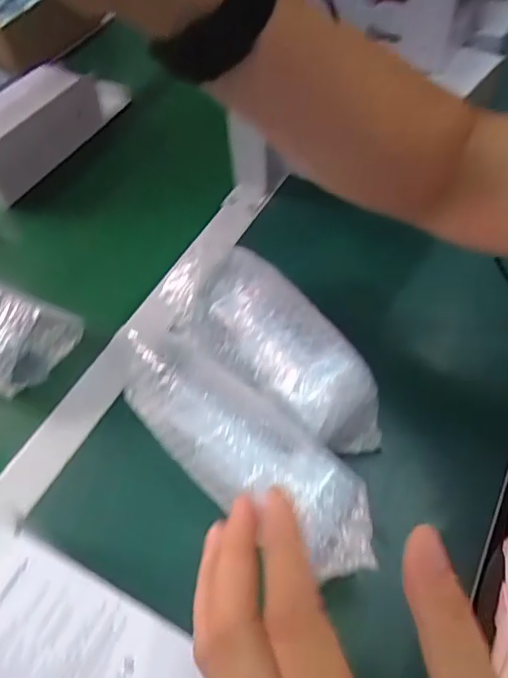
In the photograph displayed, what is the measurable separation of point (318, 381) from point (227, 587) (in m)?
0.180

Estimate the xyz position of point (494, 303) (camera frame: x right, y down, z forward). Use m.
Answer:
(0.210, -0.031, 0.459)

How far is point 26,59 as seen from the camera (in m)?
0.691

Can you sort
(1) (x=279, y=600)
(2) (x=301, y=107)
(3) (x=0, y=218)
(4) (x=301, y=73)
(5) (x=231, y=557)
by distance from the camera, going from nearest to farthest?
(1) (x=279, y=600)
(5) (x=231, y=557)
(4) (x=301, y=73)
(2) (x=301, y=107)
(3) (x=0, y=218)

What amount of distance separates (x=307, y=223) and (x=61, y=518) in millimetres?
353

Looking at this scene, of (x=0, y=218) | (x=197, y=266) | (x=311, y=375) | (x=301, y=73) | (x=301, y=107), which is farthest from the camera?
(x=0, y=218)

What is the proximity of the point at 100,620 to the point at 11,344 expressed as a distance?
22.7 cm

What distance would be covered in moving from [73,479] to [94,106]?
0.448 m

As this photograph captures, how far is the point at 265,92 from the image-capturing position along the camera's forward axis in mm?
272

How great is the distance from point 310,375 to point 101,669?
0.205m

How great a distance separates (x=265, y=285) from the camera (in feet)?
1.386

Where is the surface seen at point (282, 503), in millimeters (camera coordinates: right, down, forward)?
(11, 61, 195)

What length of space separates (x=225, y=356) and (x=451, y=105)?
0.755 feet

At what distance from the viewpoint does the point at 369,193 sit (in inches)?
13.64

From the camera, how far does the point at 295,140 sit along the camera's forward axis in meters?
0.310

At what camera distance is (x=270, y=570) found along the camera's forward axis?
18.3cm

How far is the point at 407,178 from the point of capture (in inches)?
13.08

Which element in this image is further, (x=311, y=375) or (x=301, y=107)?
(x=311, y=375)

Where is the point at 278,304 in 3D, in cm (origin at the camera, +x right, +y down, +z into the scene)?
(1.9, -2.7, 40.7)

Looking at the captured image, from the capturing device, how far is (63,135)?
0.604 metres

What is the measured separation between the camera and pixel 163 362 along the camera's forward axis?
0.362 meters

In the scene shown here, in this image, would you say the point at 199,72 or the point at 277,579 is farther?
the point at 199,72

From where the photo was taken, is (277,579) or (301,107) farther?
(301,107)
